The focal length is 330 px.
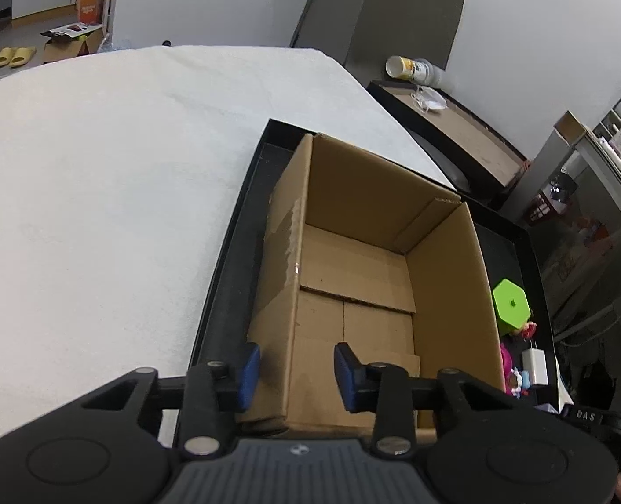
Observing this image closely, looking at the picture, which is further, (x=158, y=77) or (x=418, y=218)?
(x=158, y=77)

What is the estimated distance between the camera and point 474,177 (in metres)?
0.57

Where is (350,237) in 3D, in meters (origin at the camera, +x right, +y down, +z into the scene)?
(0.040, -0.015, 0.325)

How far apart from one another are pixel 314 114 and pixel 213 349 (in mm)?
383

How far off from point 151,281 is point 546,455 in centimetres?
26.6

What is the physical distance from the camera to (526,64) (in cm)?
68.5

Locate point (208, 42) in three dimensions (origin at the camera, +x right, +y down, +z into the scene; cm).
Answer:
(-48.4, -104.0, 131.2)

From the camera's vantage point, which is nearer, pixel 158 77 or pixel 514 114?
pixel 158 77

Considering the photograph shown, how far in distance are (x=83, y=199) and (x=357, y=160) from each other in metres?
0.26

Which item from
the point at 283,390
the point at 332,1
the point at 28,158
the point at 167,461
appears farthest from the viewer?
the point at 332,1

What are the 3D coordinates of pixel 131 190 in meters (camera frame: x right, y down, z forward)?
(-0.175, -0.063, 0.284)

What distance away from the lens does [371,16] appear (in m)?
0.67

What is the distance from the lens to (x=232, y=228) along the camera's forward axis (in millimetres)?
277

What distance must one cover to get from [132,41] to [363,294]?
5.054ft

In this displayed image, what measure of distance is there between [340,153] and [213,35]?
1.50 meters

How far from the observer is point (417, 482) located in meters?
0.05

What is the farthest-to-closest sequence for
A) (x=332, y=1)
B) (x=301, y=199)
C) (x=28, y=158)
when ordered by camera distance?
(x=332, y=1) → (x=28, y=158) → (x=301, y=199)

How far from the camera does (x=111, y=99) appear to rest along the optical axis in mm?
352

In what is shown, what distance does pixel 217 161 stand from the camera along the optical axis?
34.5 centimetres

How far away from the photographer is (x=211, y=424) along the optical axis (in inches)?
2.55

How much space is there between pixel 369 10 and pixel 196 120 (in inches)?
23.58

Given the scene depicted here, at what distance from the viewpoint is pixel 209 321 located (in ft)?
0.78

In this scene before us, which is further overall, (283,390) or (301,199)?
(301,199)
